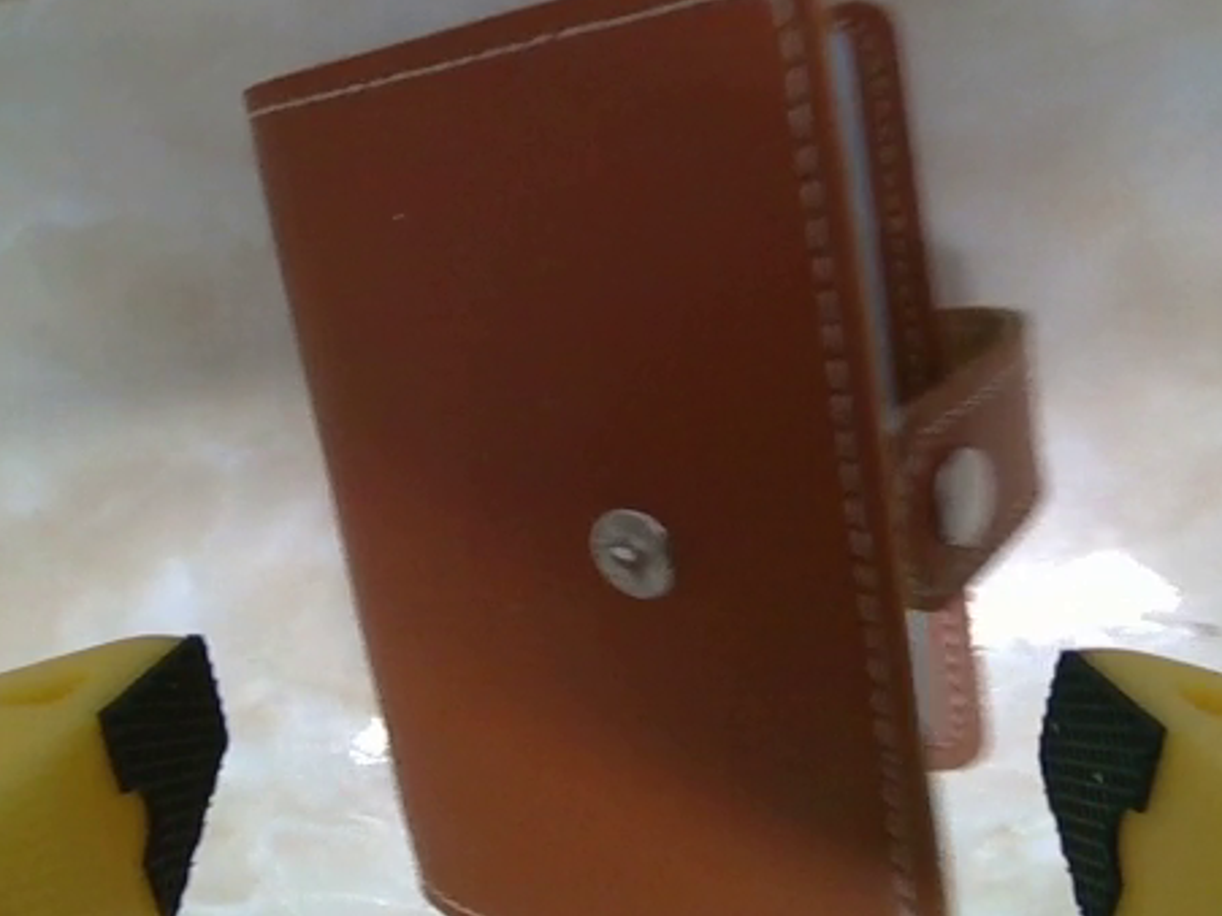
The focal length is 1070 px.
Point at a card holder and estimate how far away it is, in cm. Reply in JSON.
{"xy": [564, 353], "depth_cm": 10.0}
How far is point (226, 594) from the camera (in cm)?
14.7
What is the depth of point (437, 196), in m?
0.104
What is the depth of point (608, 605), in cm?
10.4
